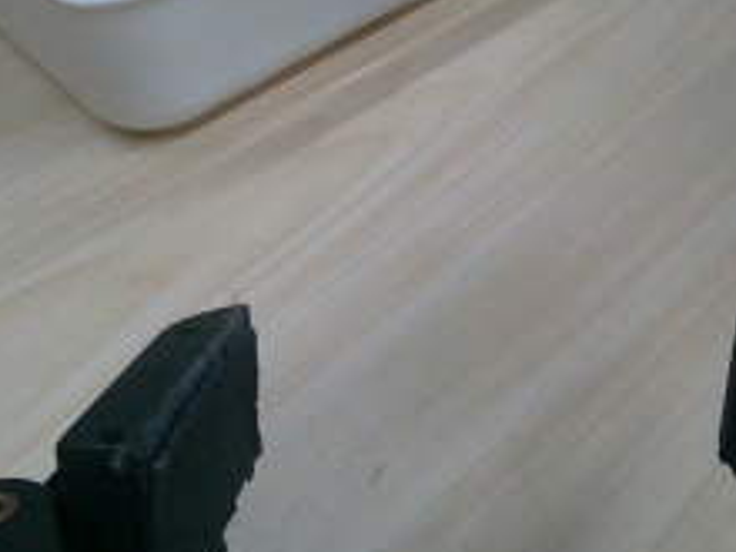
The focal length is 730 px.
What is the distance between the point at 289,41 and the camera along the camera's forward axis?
9.06 inches

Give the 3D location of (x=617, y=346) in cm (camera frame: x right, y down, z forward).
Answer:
(6.3, 1.8, 17.7)

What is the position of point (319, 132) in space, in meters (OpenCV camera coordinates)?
(-0.014, -0.044, 0.230)

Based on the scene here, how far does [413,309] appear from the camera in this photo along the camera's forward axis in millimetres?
187

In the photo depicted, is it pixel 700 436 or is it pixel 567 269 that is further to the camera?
pixel 567 269

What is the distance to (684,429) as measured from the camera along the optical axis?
0.532ft

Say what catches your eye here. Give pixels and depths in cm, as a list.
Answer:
- bin [222, 41]: 21.1 cm

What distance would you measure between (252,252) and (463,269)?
0.057 metres

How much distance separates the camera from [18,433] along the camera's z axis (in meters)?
0.170

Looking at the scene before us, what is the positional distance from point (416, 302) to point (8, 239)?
4.46 inches

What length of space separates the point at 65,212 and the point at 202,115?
52 mm

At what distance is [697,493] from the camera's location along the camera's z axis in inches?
6.01

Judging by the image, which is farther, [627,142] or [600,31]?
[600,31]

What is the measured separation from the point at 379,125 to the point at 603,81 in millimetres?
78

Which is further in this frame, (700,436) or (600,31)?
(600,31)

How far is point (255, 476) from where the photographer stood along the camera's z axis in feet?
0.524

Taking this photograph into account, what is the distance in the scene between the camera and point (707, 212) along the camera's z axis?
7.99 inches

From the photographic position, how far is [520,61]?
0.817ft
